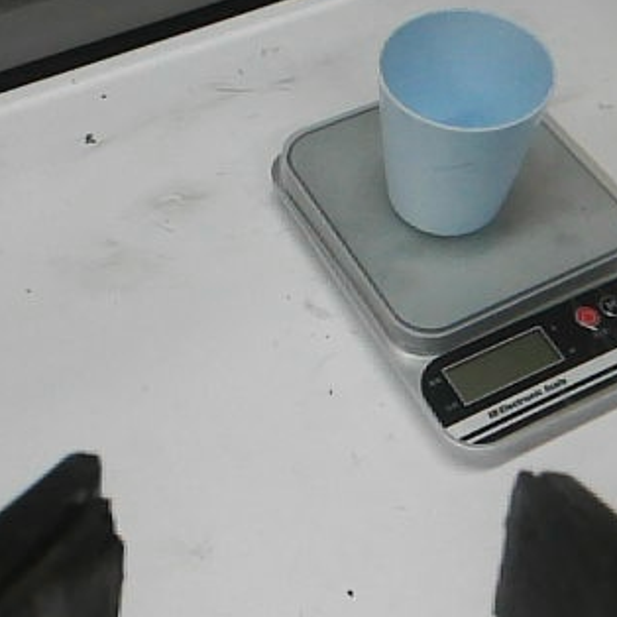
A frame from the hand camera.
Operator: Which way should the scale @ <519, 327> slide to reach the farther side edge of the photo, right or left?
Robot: left
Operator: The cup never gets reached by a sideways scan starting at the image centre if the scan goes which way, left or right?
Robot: left
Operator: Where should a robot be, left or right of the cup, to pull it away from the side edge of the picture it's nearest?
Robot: left
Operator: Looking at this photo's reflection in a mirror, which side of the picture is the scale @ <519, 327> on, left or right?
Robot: left
